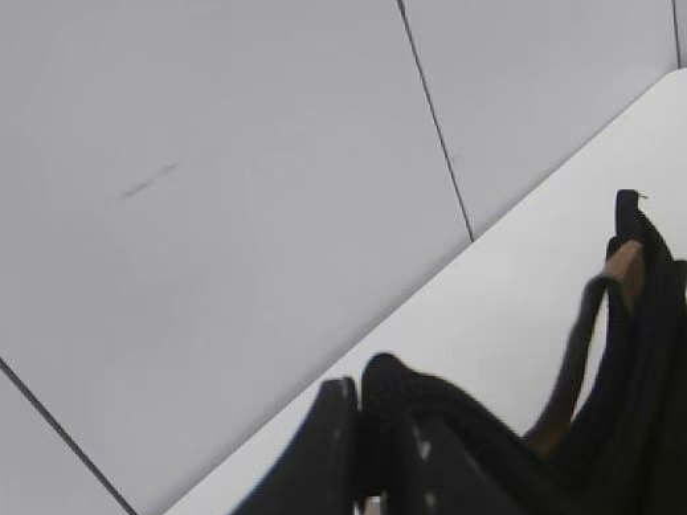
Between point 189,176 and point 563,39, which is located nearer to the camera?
point 189,176

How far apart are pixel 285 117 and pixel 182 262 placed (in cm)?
12.9

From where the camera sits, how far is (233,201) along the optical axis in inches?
18.49

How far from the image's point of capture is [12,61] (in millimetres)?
372

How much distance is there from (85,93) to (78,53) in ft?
0.074

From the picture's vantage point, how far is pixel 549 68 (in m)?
0.622

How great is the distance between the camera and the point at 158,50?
41.4cm

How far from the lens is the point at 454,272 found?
0.586 metres

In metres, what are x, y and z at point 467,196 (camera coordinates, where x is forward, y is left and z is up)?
(0.604, -0.116, 0.057)

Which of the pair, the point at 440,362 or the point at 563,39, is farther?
the point at 563,39

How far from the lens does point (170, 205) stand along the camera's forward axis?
0.444m

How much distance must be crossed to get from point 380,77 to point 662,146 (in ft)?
0.960

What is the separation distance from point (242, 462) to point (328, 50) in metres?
0.319

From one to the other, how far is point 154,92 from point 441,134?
25.5 centimetres

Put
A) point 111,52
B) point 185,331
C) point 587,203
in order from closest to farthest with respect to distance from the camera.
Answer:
point 111,52
point 185,331
point 587,203

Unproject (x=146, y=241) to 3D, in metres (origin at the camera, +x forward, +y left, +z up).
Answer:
(0.441, 0.132, 0.011)

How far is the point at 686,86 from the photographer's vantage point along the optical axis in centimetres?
68.0

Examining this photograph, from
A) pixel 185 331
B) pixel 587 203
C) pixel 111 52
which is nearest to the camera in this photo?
pixel 111 52

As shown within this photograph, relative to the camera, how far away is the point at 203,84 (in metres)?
0.435

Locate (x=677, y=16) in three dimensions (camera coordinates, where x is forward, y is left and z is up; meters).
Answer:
(0.711, -0.368, 0.266)

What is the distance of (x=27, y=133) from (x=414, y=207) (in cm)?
30.9

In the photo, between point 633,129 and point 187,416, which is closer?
point 187,416

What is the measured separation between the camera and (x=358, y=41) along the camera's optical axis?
1.626 feet
